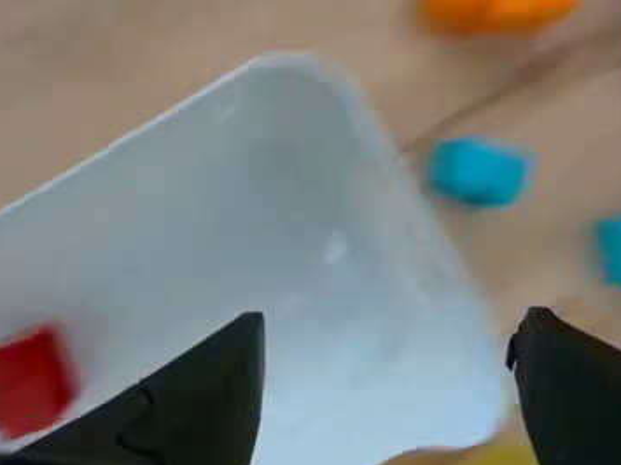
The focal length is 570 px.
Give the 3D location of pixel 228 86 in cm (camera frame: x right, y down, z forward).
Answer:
(-2.3, -4.2, 16.3)

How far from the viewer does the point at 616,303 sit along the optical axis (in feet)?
0.899

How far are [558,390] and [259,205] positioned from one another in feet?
0.561

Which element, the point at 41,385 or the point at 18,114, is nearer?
the point at 41,385

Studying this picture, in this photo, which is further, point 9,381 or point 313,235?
point 313,235

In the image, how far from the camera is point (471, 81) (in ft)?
0.836

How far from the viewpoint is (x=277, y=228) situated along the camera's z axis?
0.796ft

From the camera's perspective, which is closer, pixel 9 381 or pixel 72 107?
pixel 9 381

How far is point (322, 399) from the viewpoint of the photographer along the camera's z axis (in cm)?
25.1

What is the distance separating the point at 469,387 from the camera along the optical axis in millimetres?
194

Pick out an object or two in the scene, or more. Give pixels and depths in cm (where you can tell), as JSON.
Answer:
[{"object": "small red block", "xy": [23, 381], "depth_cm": 19.8}, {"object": "clear plastic tub", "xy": [282, 229]}]

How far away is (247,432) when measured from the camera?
9.1 cm

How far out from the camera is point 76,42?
0.227 meters

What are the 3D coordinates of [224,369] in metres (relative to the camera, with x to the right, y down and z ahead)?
(-0.012, 0.019, 0.080)

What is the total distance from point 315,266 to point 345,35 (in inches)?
3.96

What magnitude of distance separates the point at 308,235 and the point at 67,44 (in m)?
0.123

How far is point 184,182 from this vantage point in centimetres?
23.5

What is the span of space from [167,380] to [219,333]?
0.020 m
